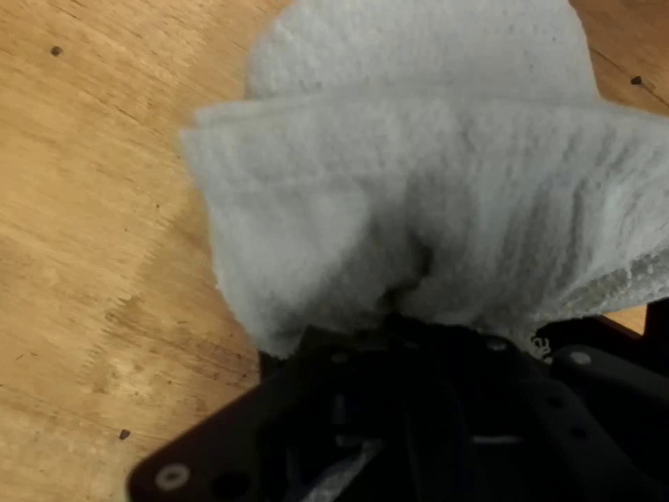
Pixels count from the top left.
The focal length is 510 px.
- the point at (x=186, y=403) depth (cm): 28.2
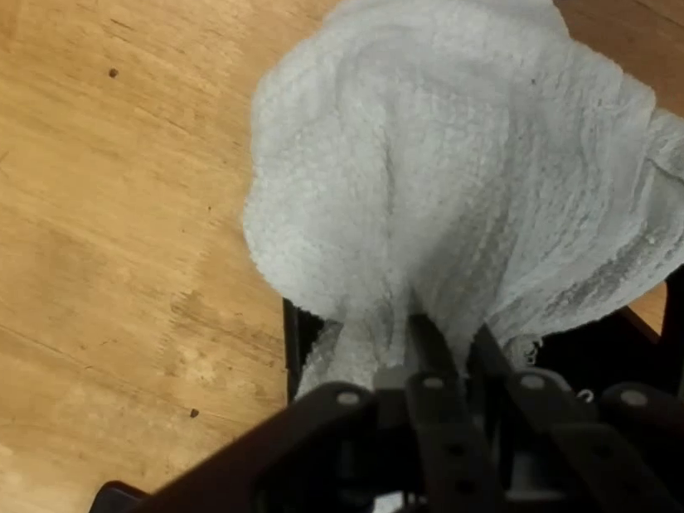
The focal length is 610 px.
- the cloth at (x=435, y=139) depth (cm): 15.8
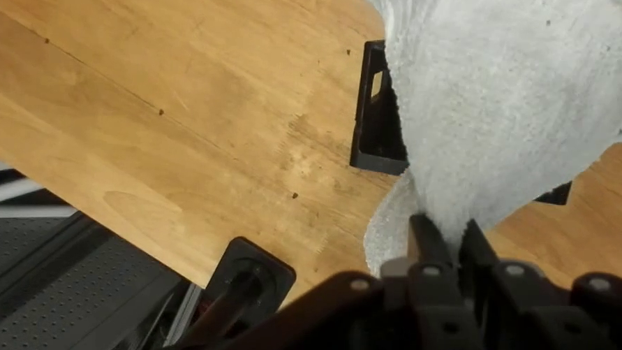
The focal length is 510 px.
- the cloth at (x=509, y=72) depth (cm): 15.3
